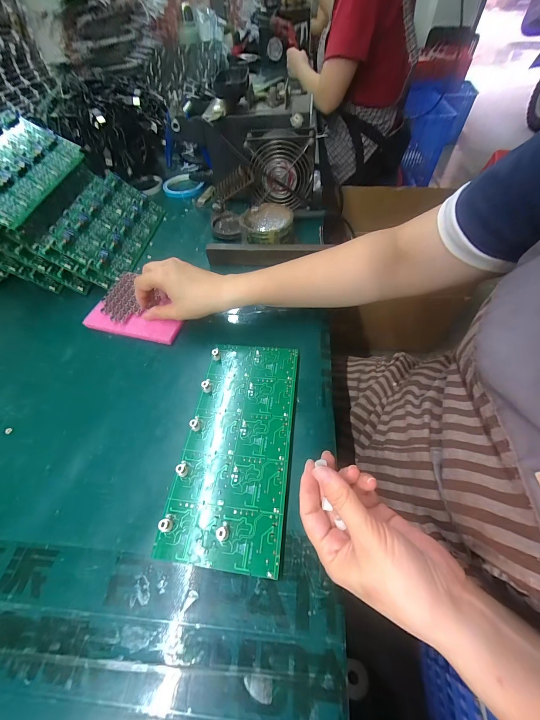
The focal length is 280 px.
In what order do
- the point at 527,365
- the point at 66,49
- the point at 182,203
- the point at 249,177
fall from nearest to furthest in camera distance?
1. the point at 527,365
2. the point at 249,177
3. the point at 182,203
4. the point at 66,49

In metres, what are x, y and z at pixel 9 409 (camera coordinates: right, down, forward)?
(-0.306, 0.058, 0.325)

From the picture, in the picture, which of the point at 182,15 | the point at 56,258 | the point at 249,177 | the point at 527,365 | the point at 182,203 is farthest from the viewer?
the point at 182,15

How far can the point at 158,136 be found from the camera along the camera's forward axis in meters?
0.56

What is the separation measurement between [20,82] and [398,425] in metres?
1.05

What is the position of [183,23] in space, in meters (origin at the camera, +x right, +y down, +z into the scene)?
(-0.279, -1.093, 0.897)

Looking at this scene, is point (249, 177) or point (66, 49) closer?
point (249, 177)

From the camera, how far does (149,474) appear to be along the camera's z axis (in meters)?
0.28

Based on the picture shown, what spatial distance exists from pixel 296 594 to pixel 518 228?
1.100ft

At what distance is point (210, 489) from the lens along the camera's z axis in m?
0.26

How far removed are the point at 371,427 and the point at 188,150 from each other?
69.8cm

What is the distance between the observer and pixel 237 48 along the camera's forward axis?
37.46 inches

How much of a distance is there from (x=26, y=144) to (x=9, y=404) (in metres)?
0.39

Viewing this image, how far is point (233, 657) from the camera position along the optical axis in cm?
20.1

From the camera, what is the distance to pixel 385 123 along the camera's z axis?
868 mm

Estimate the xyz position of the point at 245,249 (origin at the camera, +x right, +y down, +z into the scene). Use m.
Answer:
(-0.039, -0.174, 0.435)

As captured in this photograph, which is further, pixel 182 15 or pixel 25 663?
pixel 182 15

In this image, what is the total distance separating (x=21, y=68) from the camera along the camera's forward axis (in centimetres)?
62.6

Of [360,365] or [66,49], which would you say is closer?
[360,365]

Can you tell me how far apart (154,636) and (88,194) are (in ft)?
1.93

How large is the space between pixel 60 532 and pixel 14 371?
22.8 centimetres

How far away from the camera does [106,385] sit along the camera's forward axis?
1.124 feet

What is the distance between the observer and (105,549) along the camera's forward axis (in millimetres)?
243
